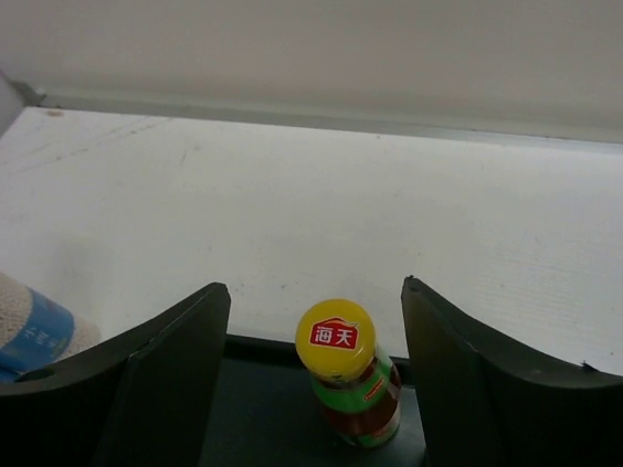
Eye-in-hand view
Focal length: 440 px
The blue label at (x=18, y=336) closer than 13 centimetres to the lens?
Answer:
no
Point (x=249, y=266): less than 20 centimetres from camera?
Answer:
no
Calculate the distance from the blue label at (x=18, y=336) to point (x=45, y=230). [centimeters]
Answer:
around 21 centimetres
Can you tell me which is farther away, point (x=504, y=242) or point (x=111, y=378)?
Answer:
point (x=504, y=242)
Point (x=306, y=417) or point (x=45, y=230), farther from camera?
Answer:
point (x=45, y=230)
